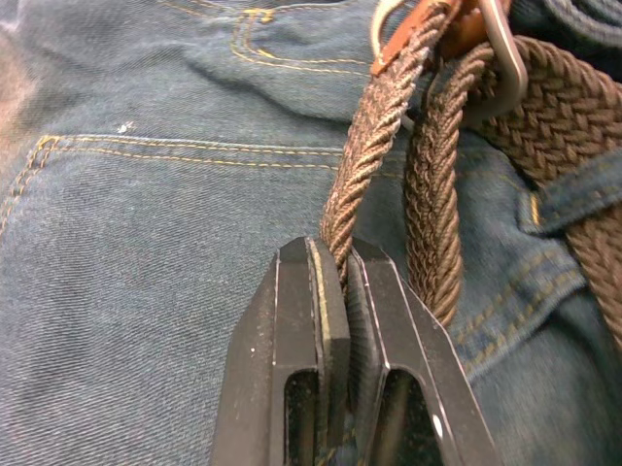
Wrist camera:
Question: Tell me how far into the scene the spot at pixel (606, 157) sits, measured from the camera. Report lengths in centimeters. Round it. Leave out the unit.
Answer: 9

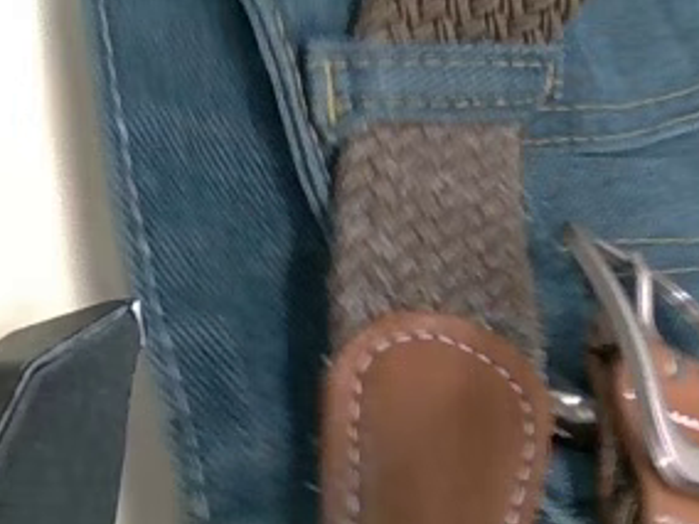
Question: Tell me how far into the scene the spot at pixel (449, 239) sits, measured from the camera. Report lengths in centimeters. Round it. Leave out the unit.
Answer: 14

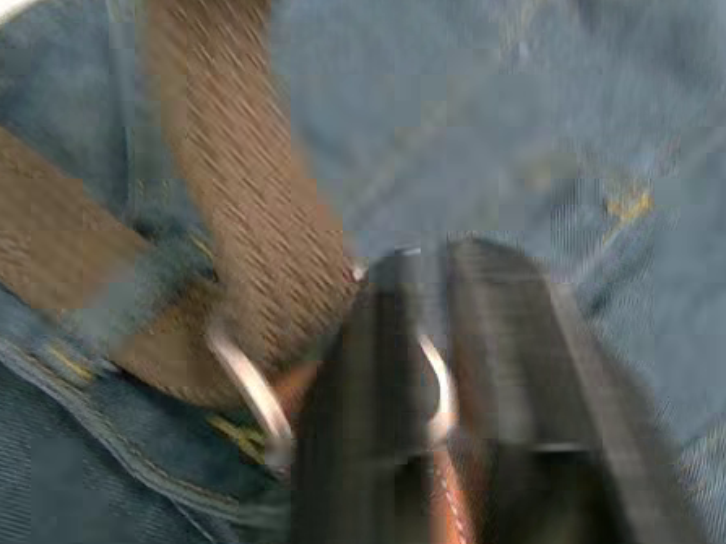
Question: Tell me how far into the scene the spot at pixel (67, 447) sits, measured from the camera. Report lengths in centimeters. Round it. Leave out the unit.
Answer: 17

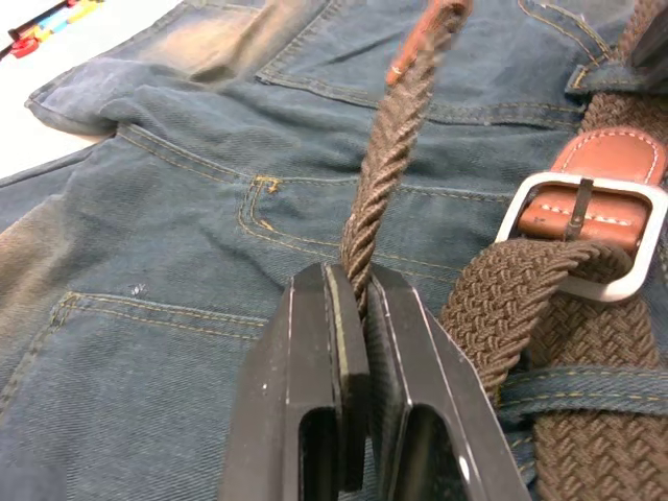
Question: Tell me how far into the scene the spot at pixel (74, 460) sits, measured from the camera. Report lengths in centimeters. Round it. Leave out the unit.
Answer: 16

